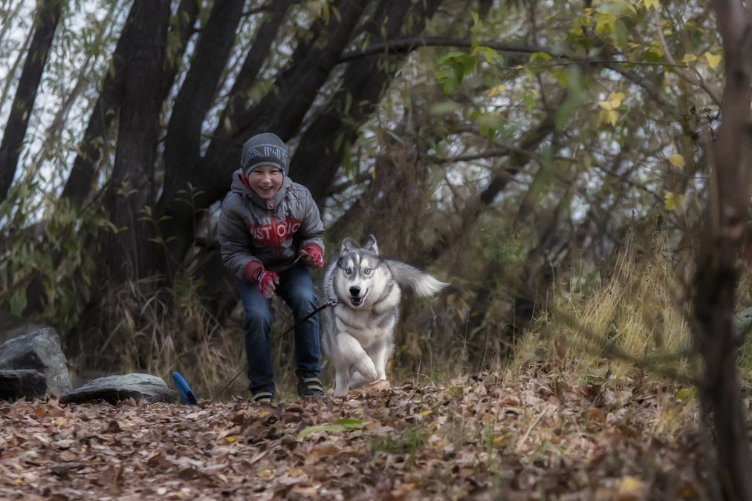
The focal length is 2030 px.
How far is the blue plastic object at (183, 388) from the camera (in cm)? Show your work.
Edges: (177, 371), (190, 404)
True size ≈ 27.5 cm
Size in pixels = √((190 − 177)² + (404 − 371)²) = 35 px
Distance = focal length × true size / size in pixels = 2030 × 27.5 / 35 = 1595.0 cm
